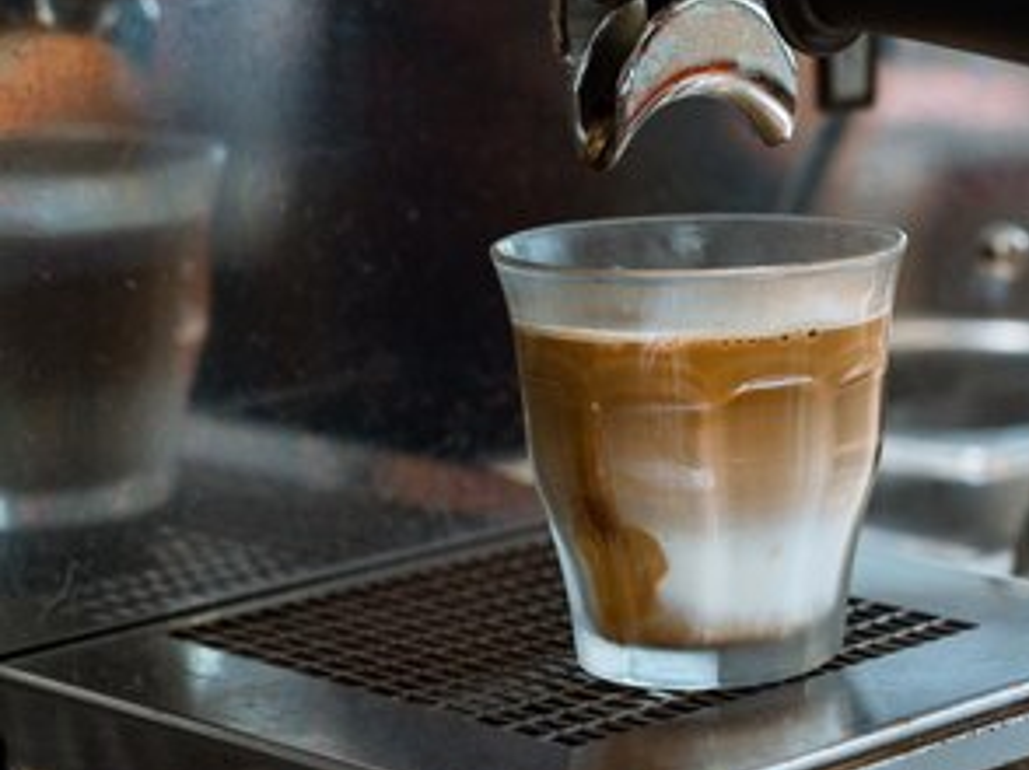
Camera-to-clear glass cup near 705,432 range in millimeters? Tell me briefly.
It's 814 mm away.
Range to the metal drip tray grate near 495,649 in millimeters? Tell me briefly.
Its depth is about 863 mm.
will need to grip the clear glass cup near 705,432, how wide is it
(Unit: millimeters) Tell me briefly.
I'd estimate 81 mm.
